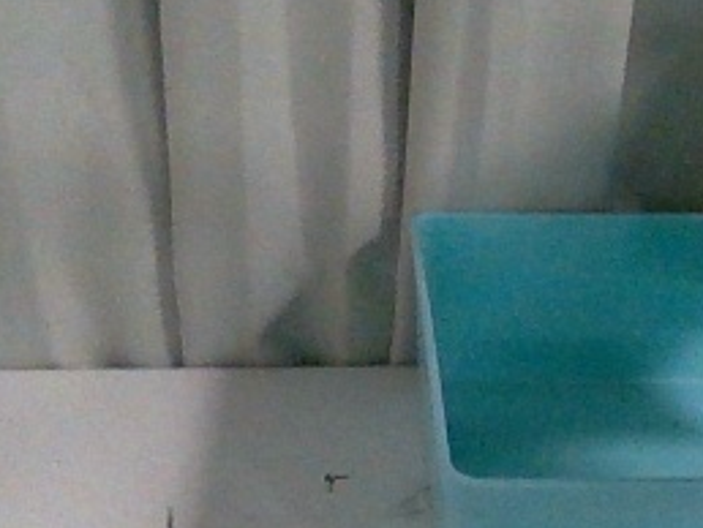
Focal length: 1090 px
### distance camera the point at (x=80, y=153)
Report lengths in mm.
566 mm

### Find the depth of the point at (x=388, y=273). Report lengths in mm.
604 mm

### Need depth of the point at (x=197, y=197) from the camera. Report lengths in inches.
22.5 in

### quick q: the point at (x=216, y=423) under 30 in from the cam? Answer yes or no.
yes

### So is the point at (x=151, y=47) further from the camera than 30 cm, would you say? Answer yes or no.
yes

